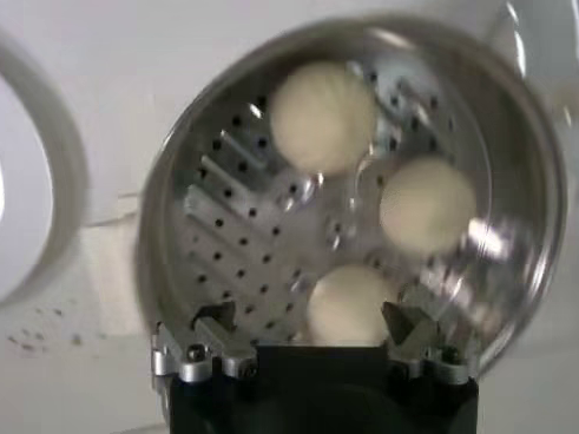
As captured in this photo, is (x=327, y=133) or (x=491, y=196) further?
(x=491, y=196)

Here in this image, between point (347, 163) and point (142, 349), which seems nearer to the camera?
point (347, 163)

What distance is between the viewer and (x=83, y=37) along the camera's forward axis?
37.7cm

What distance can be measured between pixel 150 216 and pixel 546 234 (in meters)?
0.284

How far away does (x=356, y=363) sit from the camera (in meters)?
0.156

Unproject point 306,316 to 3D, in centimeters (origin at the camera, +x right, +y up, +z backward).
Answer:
(1.5, -8.9, -35.0)

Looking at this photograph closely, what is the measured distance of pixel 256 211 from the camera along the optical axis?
31.5 centimetres

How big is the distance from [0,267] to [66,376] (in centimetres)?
16.5

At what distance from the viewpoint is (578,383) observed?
1.846 feet

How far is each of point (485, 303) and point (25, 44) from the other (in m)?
0.484

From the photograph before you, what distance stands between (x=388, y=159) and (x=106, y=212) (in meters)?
0.308

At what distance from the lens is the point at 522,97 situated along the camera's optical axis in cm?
24.2

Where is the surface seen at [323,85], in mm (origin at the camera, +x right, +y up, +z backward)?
(23, 88, -264)

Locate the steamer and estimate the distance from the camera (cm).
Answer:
(247, 236), 32.0 cm

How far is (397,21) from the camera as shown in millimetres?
215

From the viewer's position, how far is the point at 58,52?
377 mm

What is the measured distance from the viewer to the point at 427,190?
30.9cm

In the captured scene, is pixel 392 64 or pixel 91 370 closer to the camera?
pixel 392 64
